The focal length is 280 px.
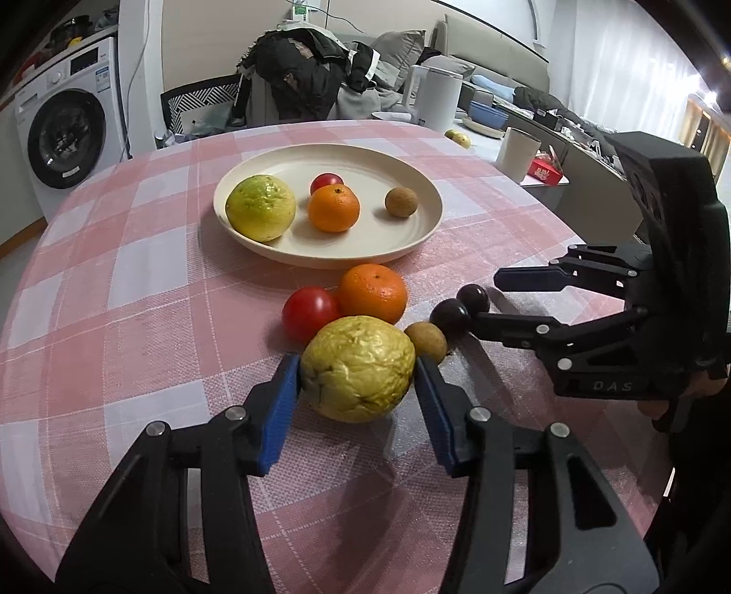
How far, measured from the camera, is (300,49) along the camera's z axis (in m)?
0.982

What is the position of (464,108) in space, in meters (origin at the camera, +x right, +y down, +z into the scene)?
(0.818, -1.376, 1.729)

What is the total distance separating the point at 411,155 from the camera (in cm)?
44.1

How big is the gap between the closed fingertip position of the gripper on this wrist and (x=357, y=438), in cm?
5.3

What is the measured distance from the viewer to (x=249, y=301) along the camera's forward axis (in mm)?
199

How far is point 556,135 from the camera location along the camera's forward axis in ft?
3.443

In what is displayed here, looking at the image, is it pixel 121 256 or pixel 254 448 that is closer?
pixel 254 448

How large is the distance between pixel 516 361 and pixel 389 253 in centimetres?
13.0

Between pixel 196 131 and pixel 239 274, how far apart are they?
2118mm

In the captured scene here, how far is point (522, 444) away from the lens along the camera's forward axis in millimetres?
62

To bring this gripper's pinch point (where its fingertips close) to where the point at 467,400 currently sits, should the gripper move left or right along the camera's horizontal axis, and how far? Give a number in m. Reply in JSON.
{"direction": "right", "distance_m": 0.037}

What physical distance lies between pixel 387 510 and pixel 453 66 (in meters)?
2.626

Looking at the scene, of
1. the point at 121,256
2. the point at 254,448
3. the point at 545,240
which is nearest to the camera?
the point at 254,448

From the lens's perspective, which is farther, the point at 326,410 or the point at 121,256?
the point at 121,256

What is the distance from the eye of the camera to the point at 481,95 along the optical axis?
5.403ft

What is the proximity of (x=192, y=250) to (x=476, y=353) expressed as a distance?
257mm

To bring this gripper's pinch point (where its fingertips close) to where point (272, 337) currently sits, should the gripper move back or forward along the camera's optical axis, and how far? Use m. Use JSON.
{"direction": "forward", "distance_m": 0.051}

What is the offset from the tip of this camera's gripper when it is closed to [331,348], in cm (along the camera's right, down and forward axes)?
(-1.1, -0.9, -1.5)

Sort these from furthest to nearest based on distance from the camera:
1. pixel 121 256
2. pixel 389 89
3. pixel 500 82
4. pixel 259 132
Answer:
pixel 500 82, pixel 389 89, pixel 259 132, pixel 121 256

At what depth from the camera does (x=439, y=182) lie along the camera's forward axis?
376 millimetres

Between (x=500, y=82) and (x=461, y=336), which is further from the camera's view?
(x=500, y=82)

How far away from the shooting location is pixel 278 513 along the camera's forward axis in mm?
107

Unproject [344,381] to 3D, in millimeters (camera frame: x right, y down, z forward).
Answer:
(-5, 37, 107)

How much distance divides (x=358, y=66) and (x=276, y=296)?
1.724m

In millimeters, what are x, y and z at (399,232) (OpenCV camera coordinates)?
(40, -54, 272)

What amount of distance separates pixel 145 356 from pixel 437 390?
0.620 ft

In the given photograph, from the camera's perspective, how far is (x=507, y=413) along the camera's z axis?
0.157 meters
